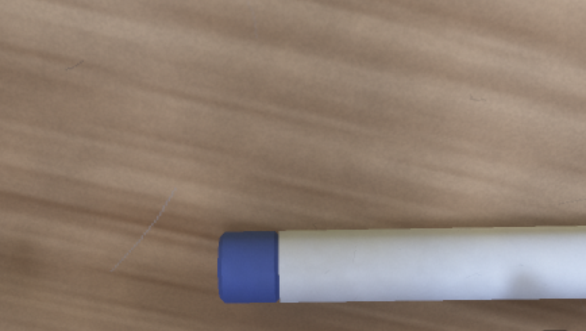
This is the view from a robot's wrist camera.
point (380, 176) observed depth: 15 centimetres.
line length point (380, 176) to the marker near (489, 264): 3 centimetres.
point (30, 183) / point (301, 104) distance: 6 centimetres.
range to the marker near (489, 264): 15 centimetres.
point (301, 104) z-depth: 14 centimetres.
